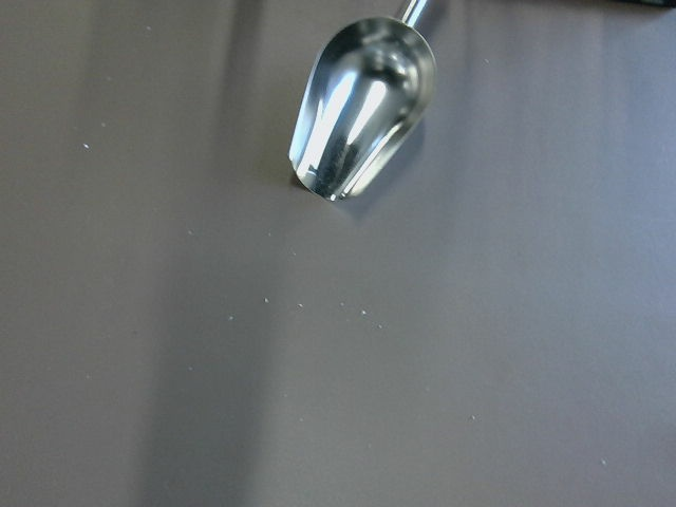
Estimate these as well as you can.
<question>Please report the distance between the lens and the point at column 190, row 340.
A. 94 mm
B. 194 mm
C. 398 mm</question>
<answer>C. 398 mm</answer>
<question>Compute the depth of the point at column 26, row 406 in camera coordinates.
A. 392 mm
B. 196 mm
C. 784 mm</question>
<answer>A. 392 mm</answer>
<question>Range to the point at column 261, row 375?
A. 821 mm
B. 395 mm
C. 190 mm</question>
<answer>B. 395 mm</answer>
